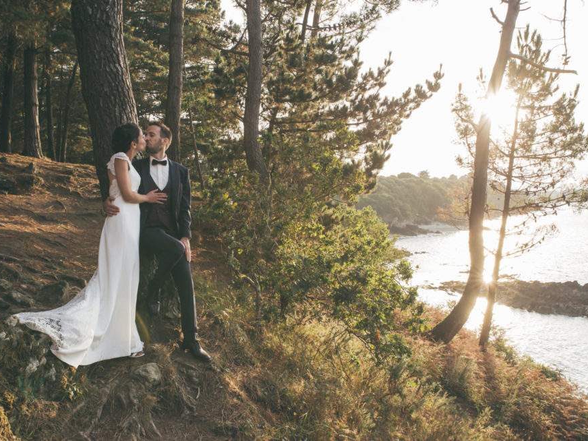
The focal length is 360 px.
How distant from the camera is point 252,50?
8299 mm

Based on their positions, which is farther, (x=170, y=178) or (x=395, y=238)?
(x=395, y=238)

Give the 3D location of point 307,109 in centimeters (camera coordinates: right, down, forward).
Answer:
(44, -368, 1197)

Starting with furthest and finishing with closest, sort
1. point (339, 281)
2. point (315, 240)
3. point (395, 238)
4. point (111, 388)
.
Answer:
point (395, 238)
point (315, 240)
point (339, 281)
point (111, 388)

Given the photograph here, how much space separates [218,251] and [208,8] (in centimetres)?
1161

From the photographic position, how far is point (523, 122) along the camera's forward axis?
11.3 metres

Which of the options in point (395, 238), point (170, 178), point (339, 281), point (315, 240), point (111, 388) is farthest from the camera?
point (395, 238)

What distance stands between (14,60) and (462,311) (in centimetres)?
1666

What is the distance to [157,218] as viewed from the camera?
302 cm

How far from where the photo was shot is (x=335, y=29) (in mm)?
12727

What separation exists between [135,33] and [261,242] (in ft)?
50.1

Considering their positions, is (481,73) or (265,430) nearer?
(265,430)

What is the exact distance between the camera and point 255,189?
21.6ft

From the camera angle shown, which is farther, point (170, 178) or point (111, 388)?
point (170, 178)

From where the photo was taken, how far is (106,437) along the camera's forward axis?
7.55 ft

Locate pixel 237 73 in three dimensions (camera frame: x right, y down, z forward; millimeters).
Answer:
(-1577, -4116, 10161)

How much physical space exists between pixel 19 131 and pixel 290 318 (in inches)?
842

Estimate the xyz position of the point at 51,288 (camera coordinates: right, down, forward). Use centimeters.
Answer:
(-216, 60, 325)

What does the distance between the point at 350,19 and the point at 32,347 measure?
524 inches

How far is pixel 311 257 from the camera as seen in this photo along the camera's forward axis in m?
4.31

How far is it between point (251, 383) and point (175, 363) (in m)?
0.74

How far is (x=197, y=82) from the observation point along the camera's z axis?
10.0 meters

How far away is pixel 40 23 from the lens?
929cm
